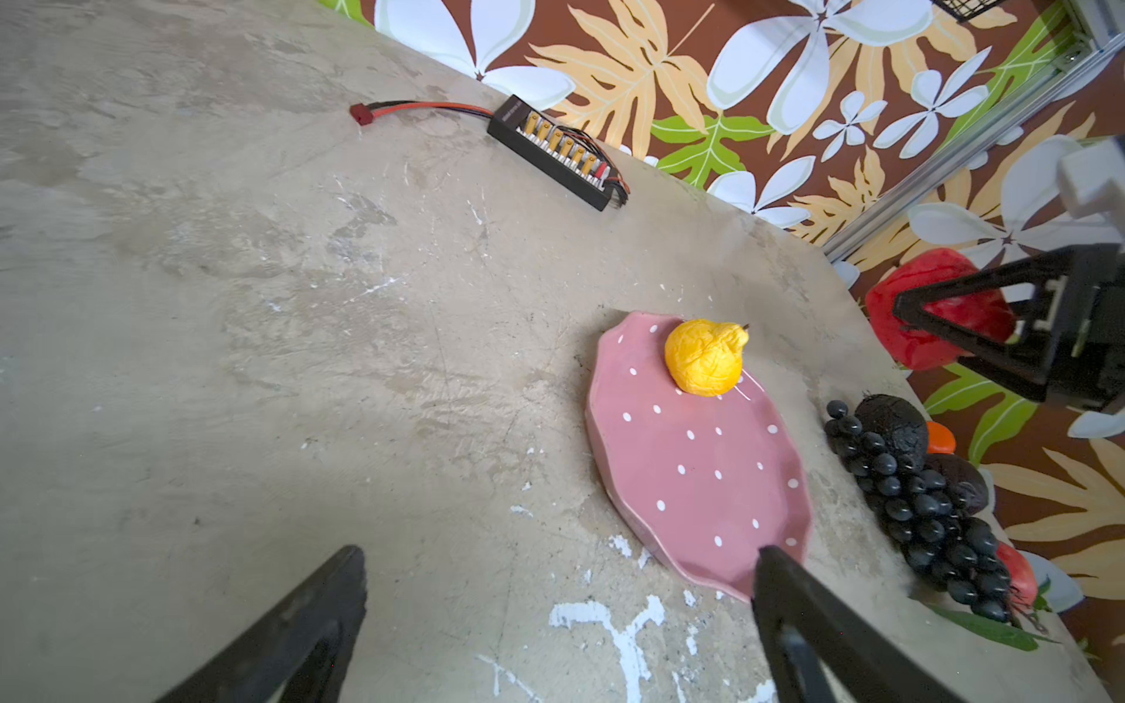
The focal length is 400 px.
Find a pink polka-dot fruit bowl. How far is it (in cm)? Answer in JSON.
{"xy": [701, 470], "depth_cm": 27.8}
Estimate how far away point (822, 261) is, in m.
0.709
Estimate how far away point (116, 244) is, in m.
0.185
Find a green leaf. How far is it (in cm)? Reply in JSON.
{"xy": [994, 631], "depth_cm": 30.9}
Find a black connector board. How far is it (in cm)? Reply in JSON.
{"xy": [552, 144], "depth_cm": 40.9}
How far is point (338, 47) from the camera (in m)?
0.347
